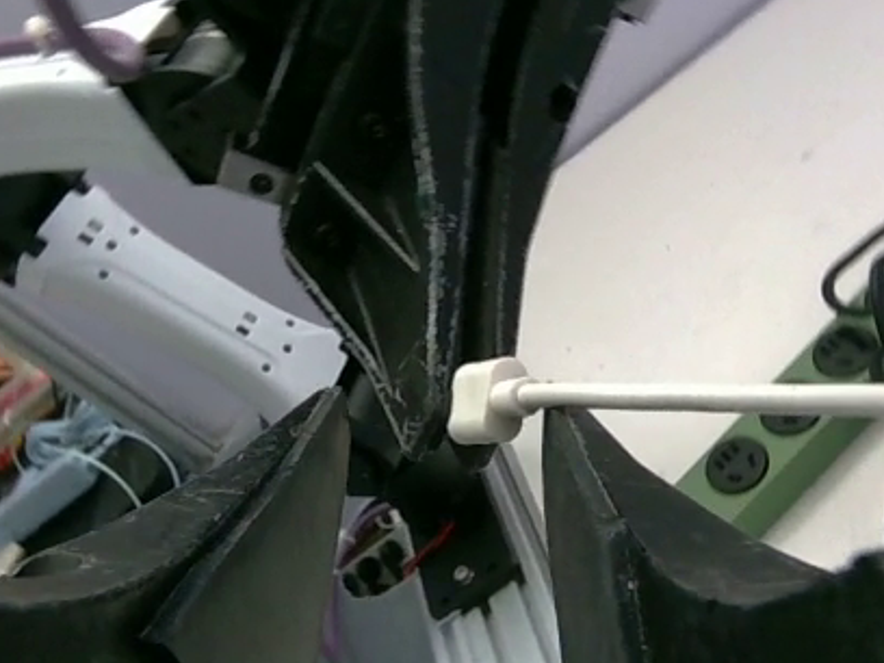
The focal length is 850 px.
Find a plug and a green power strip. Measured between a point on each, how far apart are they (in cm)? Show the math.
Plug: at (486, 414), depth ≈ 14.8 cm
Green power strip: at (765, 462), depth ≈ 46.6 cm
Gap across the image ≈ 17.3 cm
Depth gap = 46.6 − 14.8 = 31.8 cm
Distance = √(gap across the image² + depth gap²) = √(17.3² + 31.8²) = 36.2 cm
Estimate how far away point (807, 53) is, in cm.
73.0
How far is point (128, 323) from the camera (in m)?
0.504
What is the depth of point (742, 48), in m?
0.794
